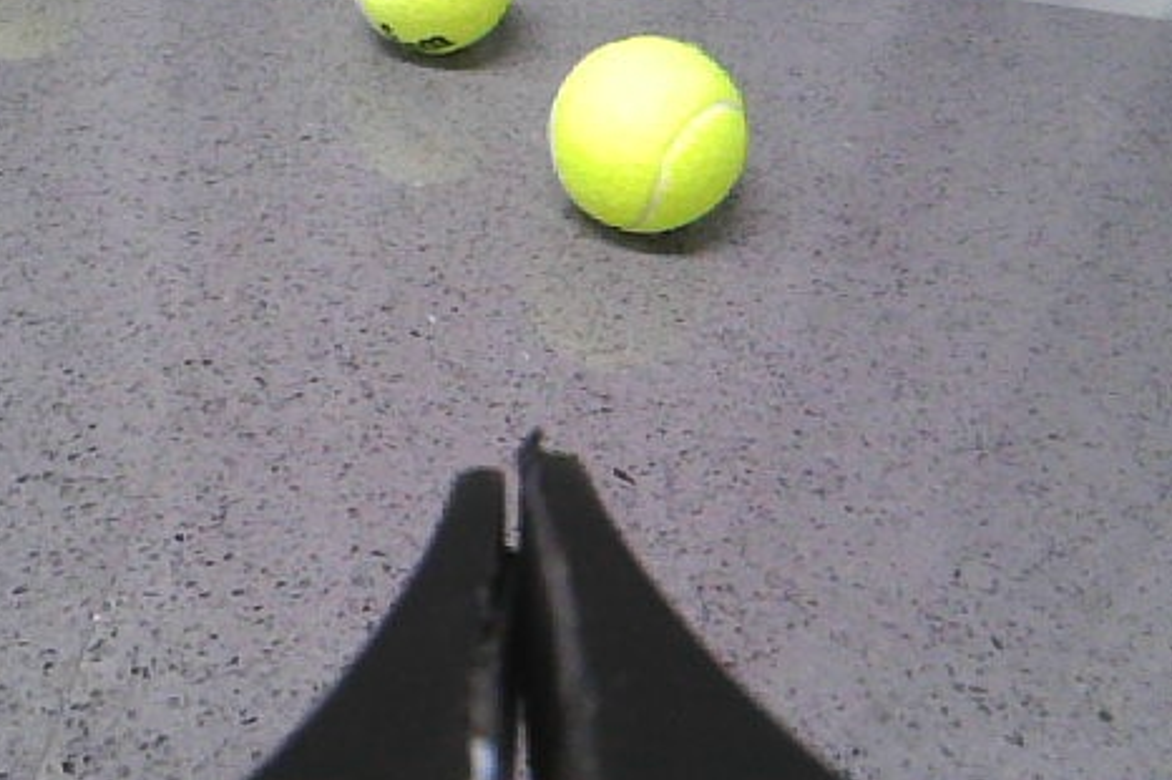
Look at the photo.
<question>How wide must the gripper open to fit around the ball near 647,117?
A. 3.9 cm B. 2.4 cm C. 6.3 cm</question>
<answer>C</answer>
